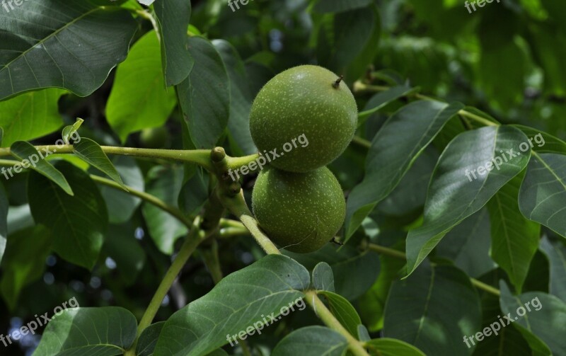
Is the green walnut seen at (303, 119) less than 30 cm from the camera?
no

Which is the more faraway one, the pair of walnuts seen at (302, 168) or the leaf stem seen at (404, 257)?
the leaf stem

distance camera the lower walnut fruit seen at (298, 207)
approximately 42.4 cm

At what distance from the camera does the green leaf seen at (462, 185) appear?
approximately 42.6 cm

i need the depth for pixel (393, 208)
approximately 55.9 cm

What's the spatial distance between the green leaf seen at (462, 185) and the lower walnut fruit seen at (298, 207)?
approximately 7.2 cm

Checking: how far is the green walnut seen at (303, 119) from the pair of walnuts seen at (302, 168)?
approximately 2.4 cm

Which of these two is further from the camera: pixel (379, 151), pixel (298, 275)?
pixel (379, 151)

